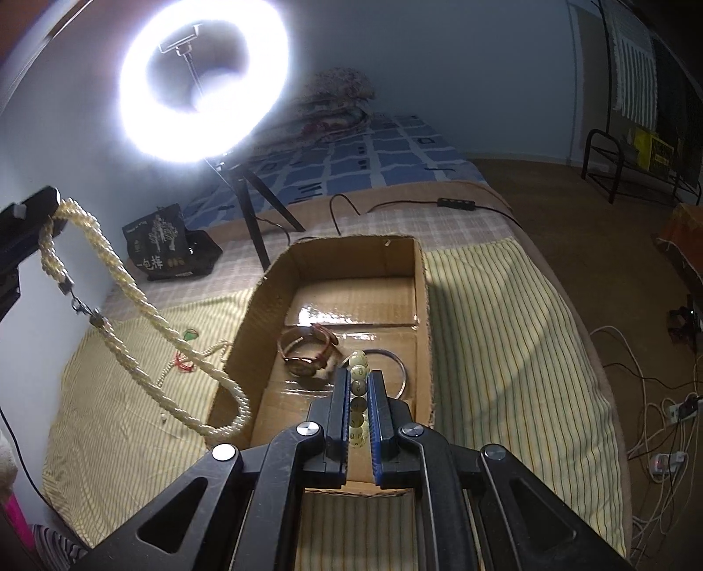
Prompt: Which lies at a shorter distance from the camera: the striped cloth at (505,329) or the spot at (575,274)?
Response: striped cloth at (505,329)

